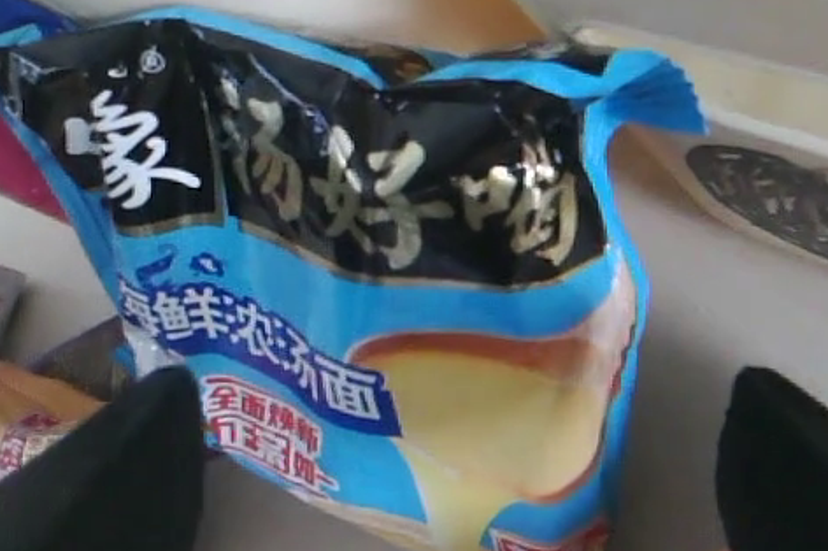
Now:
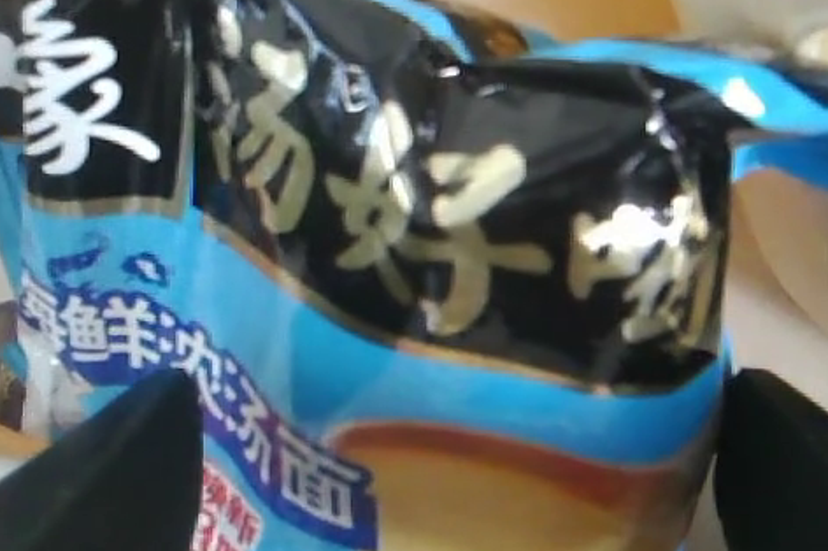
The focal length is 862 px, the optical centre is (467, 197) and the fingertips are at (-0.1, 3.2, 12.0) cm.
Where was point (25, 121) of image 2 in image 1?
[104, 175]
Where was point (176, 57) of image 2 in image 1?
[198, 114]
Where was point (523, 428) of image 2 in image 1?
[467, 323]
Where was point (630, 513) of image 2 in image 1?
[554, 372]
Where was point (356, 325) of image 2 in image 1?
[348, 273]
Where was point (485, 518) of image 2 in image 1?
[461, 392]
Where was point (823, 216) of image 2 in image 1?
[669, 143]
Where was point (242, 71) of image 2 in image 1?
[244, 117]
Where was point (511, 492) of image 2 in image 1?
[472, 370]
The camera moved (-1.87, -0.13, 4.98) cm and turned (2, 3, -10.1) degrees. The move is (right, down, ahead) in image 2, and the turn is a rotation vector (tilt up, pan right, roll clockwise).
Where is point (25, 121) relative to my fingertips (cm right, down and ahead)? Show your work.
In image 1: (104, 175)
Lens distortion: small
Without the rotation = (104, 175) rotated by (-2, -3, 10.1) degrees = (58, 136)
Parallax in x = 58 - 25 = 33 px
Pixels from centre = 58 - 467 = -409 px
Depth = (focal length · move right - pixels from centre · move ahead) / parallax = (862 · (-1.87) - (-409) · 4.98) / 33 = (-1611.94 - (-2036.82)) / 33 = 424.88 / 33 = 12.9 cm
Right of the camera = (x - centre x) · depth / focal length = (25 - 467) · 12.9 / 862 = -6.6 cm
Down from the camera = (y - centre y) · depth / focal length = (121 - 197) · 12.9 / 862 = -1.1 cm
From the fingertips = (right, down, depth) - fingertips = (-6.6, -1.1, 12.9) - (-0.1, 3.2, 12.0) = (-6.5, -4.3, 0.9) cm
Would the fingertips close on that exact spot? no
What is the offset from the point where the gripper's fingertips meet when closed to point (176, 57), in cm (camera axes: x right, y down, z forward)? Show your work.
In image 1: (198, 114)
Lens distortion: small
Without the rotation = (198, 114) rotated by (-2, -3, 10.1) degrees = (165, 92)
Parallax in y = 92 - 57 = 35 px
Pixels from centre = 92 - 197 = -105 px
Depth = (focal length · move down - pixels from centre · move ahead) / parallax = (862 · (-0.13) - (-105) · 4.98) / 35 = (-112.06 - (-522.9)) / 35 = 410.84 / 35 = 11.7 cm
Right of the camera = (x - centre x) · depth / focal length = (176 - 467) · 11.7 / 862 = -3.9 cm
Down from the camera = (y - centre y) · depth / focal length = (57 - 197) · 11.7 / 862 = -1.9 cm
From the fingertips = (right, down, depth) - fingertips = (-3.9, -1.9, 11.7) - (-0.1, 3.2, 12.0) = (-3.8, -5.1, -0.3) cm
Would the fingertips close on that exact spot? no
